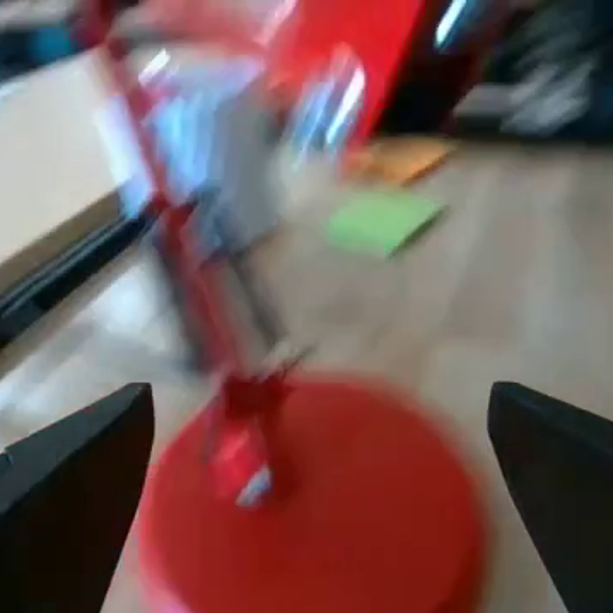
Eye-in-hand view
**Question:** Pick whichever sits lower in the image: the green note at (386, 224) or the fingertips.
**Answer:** The fingertips

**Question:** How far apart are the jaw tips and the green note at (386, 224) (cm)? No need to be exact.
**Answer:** Approx. 36 cm

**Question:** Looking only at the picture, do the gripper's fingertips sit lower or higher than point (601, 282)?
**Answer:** Lower

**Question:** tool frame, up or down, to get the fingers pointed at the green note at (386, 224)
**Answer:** Down

